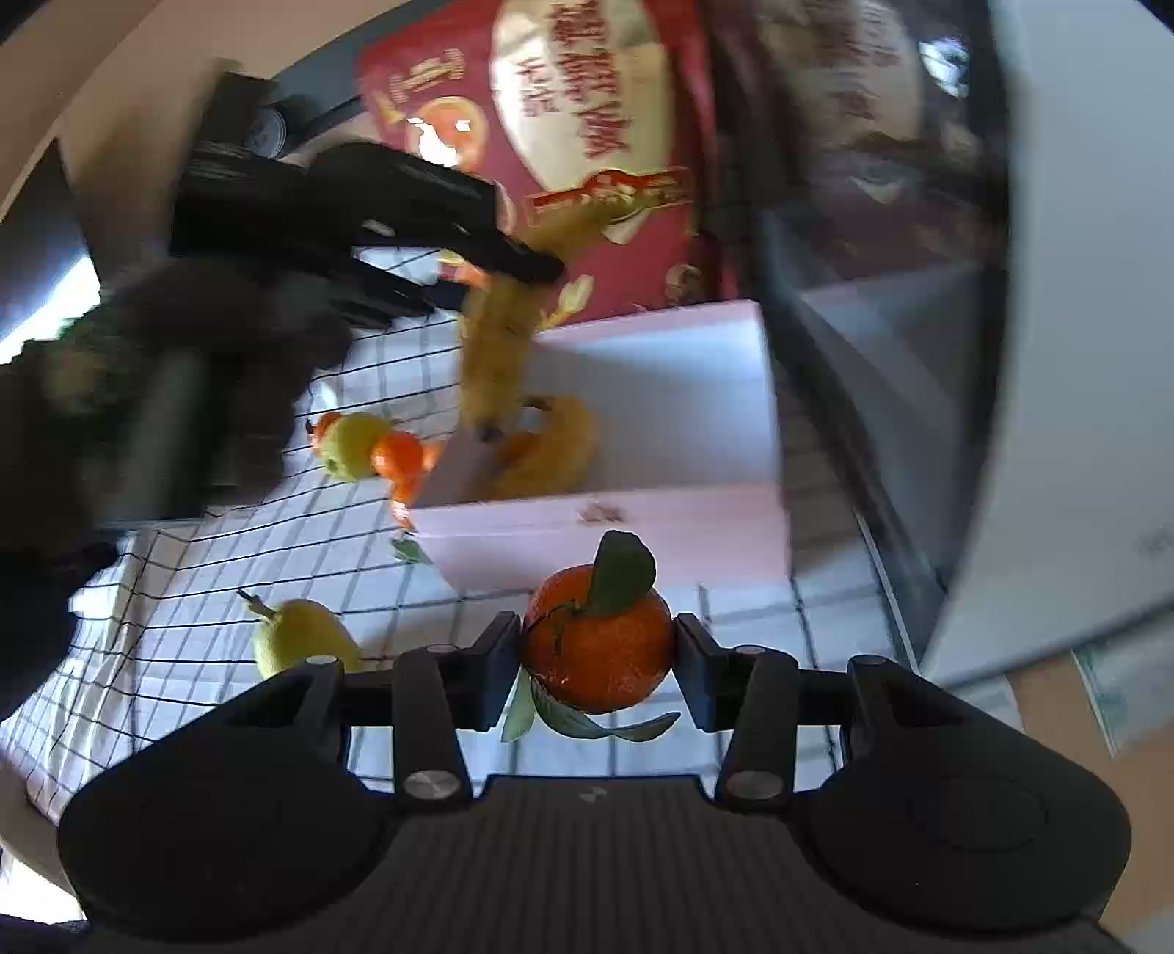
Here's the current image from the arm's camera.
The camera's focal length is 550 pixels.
To tow the banana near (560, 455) over to the green pear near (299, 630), which way should the robot drag it, right or left?
Answer:
Left.
If a cover slid in from the right edge of the image, would the leaf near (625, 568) be hidden before or after the green pear?
Answer:
Before.
Using a heat-style depth colormap where near is light and far is dark, would the green pear or the leaf be the lighter patch? Answer the leaf or the green pear.
Answer:
The leaf.
With only the camera's flash as light, would the leaf receive less flash light than the green pear?
Answer:
No.
